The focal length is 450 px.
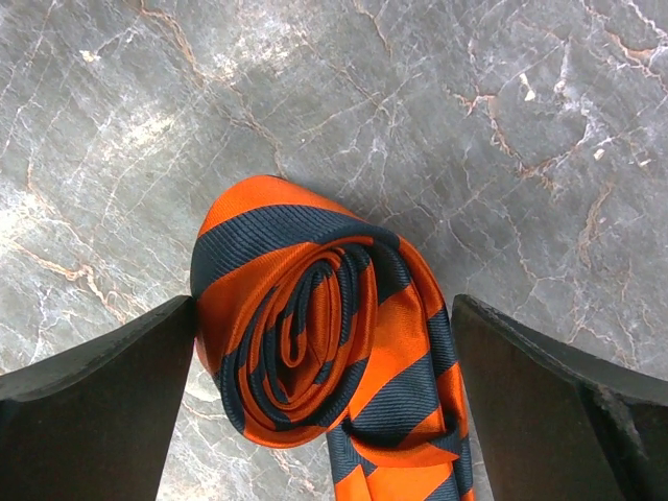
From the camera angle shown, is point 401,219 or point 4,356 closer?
point 401,219

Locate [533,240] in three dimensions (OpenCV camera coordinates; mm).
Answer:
(72, -4, 163)

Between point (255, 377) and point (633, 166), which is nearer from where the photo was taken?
point (255, 377)

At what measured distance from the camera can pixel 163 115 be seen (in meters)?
0.159

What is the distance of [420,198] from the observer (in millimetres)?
161

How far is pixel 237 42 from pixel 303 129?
0.118ft

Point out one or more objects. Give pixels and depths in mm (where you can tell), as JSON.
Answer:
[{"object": "grey marbled worktop", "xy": [44, 136], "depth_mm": 163}, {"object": "orange-and-dark tie", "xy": [326, 334]}]

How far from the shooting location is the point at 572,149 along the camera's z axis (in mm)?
154

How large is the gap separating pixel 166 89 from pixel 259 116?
0.034 meters

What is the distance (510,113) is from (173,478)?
0.203 m

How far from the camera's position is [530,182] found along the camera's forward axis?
15.8 cm

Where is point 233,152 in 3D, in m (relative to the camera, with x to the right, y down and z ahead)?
(-0.036, -0.035, 0.160)

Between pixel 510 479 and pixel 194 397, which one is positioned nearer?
pixel 510 479

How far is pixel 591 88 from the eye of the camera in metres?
0.149

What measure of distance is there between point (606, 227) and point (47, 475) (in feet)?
0.570

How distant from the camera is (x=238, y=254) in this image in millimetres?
123

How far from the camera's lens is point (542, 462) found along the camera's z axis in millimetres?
88

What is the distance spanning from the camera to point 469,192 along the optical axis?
0.523ft
